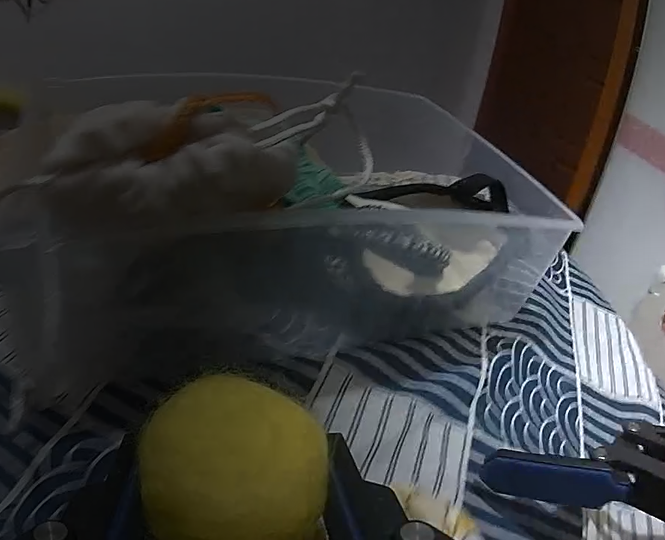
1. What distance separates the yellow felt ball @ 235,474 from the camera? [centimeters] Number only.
8.7
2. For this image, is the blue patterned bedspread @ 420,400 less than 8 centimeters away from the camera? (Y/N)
N.
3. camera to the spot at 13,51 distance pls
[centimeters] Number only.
101.6
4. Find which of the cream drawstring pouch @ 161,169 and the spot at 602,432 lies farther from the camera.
spot at 602,432
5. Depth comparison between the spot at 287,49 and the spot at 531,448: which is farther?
spot at 287,49
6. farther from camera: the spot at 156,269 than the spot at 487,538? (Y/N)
N.
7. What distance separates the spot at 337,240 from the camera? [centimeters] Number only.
15.1
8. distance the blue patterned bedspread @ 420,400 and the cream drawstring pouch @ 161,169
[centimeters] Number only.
14.3
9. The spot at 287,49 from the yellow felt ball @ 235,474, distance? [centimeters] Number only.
171.9
